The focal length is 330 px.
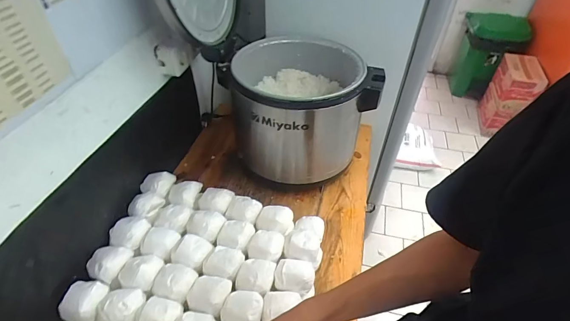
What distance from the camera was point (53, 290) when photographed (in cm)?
64.5

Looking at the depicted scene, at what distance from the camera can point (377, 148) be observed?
1.240m

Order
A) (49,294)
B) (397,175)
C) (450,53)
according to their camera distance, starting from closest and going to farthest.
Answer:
(49,294) < (397,175) < (450,53)

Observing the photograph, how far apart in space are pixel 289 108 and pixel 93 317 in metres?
0.577

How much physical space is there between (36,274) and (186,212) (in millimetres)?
305

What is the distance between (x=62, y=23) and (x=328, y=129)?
597 millimetres

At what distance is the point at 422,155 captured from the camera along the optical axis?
2071 mm

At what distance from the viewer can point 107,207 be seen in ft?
2.496

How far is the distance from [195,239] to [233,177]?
0.278 m

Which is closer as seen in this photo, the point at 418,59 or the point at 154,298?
the point at 154,298

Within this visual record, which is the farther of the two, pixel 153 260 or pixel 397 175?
pixel 397 175

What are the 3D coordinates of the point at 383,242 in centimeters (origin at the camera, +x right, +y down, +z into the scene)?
(48.2, 39.9, 161.2)

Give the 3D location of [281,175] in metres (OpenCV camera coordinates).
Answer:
(-0.009, 0.039, 0.884)

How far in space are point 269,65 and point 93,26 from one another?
482mm

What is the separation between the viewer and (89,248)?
2.352 feet

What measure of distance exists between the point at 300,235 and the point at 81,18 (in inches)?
24.83

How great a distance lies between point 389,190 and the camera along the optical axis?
181.6cm

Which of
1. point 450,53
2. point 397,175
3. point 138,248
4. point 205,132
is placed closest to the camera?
point 138,248

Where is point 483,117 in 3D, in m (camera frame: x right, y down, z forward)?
(1.233, -0.266, 2.060)

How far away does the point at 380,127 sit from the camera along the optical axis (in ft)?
3.892

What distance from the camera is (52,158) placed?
23.74 inches

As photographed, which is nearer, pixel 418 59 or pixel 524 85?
pixel 418 59

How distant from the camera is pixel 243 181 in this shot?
98.8cm
